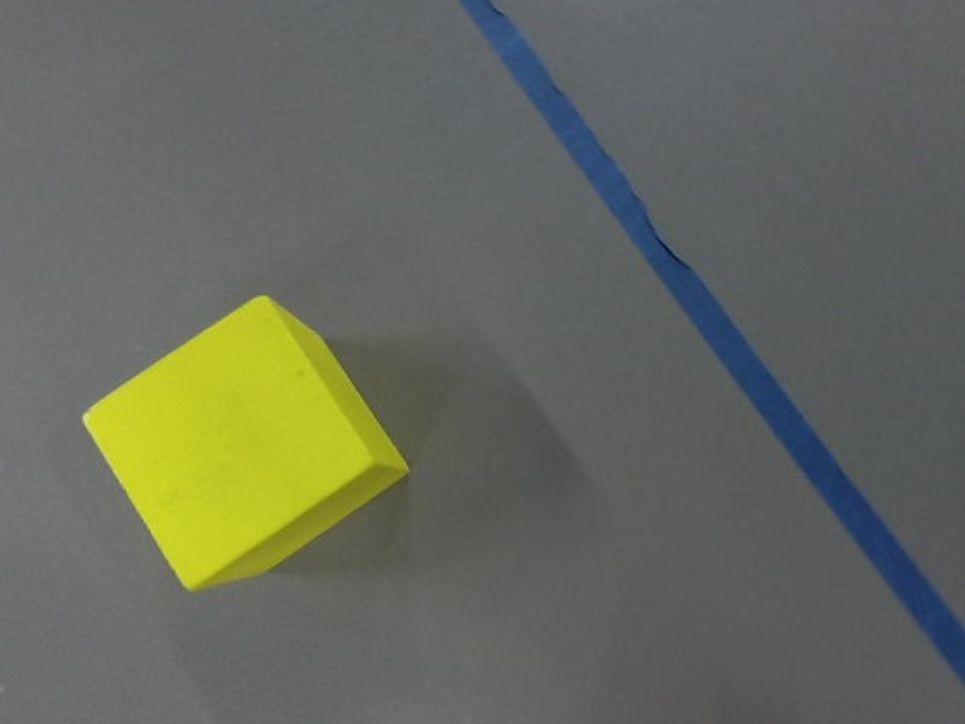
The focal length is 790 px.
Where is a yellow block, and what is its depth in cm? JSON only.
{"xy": [241, 444], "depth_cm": 19.1}
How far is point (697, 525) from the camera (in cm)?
23.3
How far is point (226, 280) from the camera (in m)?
0.24
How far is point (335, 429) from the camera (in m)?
0.19
